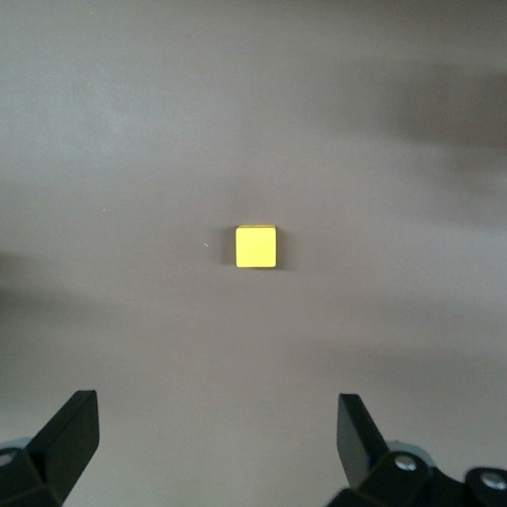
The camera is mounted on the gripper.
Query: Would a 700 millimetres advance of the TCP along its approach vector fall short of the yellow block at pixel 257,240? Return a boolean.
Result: false
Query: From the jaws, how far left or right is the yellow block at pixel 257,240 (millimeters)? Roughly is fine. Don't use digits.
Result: twenty-five millimetres right
